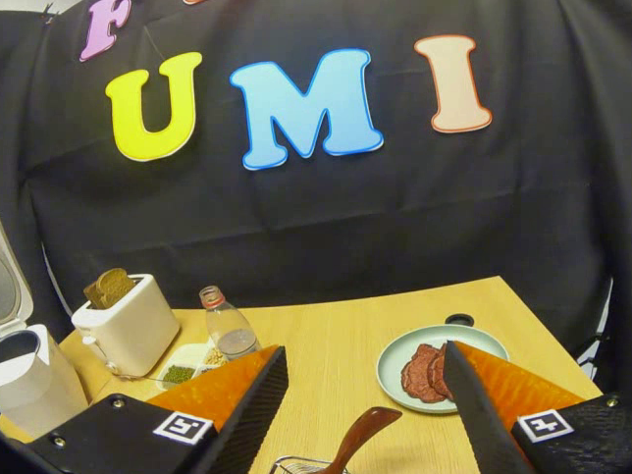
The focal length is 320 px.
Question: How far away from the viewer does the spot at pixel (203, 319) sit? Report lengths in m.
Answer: ~0.717 m.

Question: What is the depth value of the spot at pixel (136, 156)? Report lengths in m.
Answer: ~0.751 m.

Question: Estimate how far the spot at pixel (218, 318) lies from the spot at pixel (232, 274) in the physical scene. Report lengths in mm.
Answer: ~438 mm.

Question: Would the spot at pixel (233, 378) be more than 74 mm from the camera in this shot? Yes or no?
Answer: Yes.

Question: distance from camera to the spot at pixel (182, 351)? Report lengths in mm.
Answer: ~583 mm.

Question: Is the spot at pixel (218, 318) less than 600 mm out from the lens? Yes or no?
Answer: Yes.

